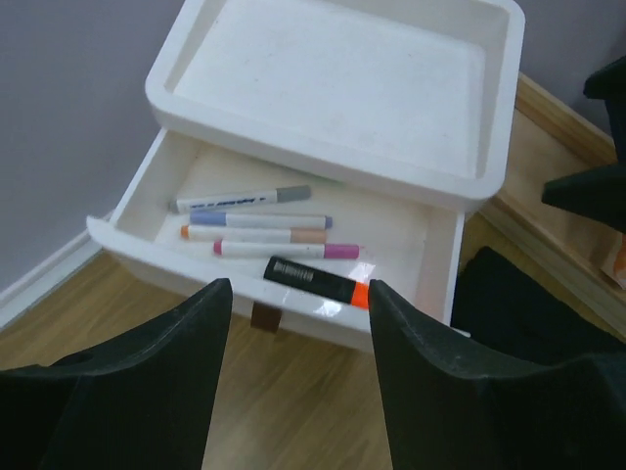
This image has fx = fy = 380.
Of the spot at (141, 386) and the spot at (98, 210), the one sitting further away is the spot at (98, 210).
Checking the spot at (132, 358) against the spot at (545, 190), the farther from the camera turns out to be the spot at (545, 190).
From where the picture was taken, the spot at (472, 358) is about 7 cm away.
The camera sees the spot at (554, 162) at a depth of 61 cm.
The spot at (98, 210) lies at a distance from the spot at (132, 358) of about 49 cm.
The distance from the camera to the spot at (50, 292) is 45 cm.
